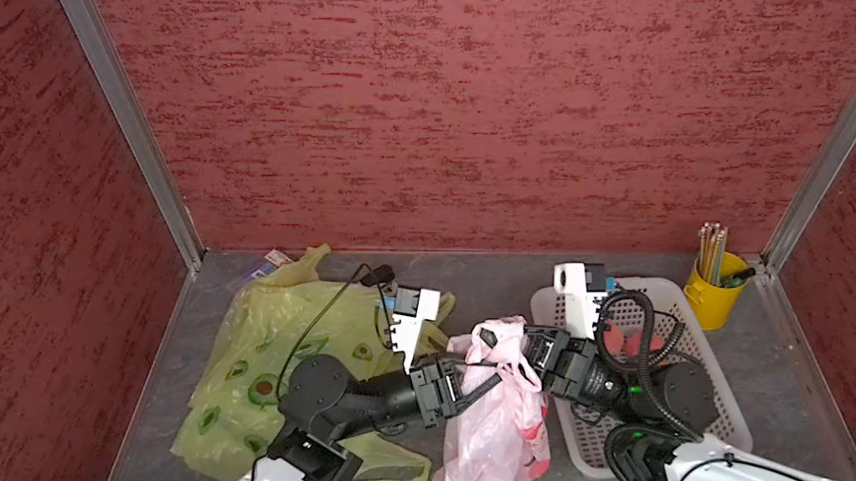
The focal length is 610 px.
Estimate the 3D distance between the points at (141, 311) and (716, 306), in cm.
102.1
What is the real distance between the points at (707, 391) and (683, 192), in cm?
65.8
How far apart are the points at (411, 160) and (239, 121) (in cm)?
29.9
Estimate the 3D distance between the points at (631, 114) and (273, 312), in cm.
68.6
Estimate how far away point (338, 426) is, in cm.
60.0
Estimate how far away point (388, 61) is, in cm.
93.9
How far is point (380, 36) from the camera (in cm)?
90.8
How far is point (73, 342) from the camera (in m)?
0.874
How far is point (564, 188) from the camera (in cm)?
113.5
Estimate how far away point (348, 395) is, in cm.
56.0
